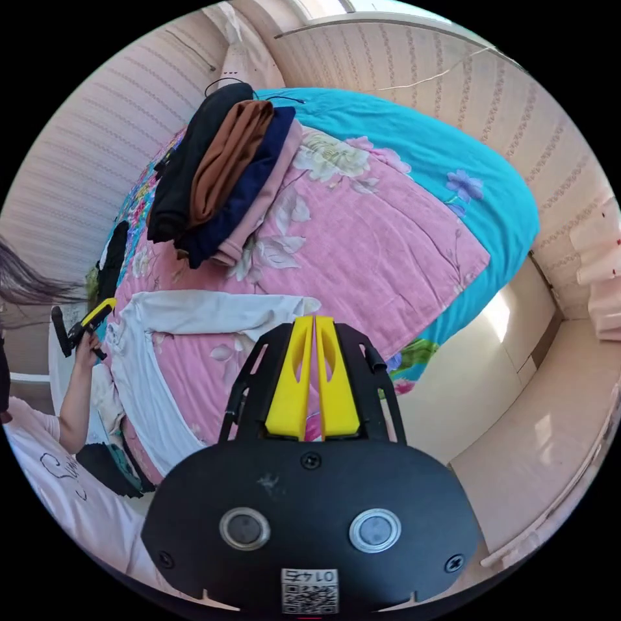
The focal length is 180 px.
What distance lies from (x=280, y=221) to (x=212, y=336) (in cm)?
27.0

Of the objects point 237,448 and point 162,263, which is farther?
point 162,263

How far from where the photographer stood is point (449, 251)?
0.23m

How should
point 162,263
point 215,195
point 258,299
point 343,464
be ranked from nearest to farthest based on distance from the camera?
point 343,464 < point 215,195 < point 258,299 < point 162,263

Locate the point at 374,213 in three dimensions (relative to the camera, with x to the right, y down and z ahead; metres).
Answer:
(0.107, -0.164, 0.275)

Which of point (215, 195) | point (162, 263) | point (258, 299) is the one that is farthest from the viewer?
point (162, 263)

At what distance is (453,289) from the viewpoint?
22.5 cm

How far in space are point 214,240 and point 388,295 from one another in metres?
0.29

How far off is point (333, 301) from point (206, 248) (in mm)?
225

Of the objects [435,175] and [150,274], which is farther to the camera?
[150,274]

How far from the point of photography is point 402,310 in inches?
9.61

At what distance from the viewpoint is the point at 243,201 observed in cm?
27.2

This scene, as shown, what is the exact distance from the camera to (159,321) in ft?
1.39

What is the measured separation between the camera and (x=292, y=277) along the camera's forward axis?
0.31 m

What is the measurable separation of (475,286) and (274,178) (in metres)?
0.41

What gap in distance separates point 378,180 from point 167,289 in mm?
583

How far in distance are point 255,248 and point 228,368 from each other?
24.0 centimetres

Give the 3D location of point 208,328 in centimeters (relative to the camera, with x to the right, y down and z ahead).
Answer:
(-21.7, 3.6, 35.3)

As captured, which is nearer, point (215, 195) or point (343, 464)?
point (343, 464)

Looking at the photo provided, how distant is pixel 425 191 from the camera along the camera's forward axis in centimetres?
25.0

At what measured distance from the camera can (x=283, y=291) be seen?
0.31m

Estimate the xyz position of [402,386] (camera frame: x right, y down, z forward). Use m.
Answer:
(0.167, 0.135, 0.290)

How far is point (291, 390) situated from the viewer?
7.0 centimetres
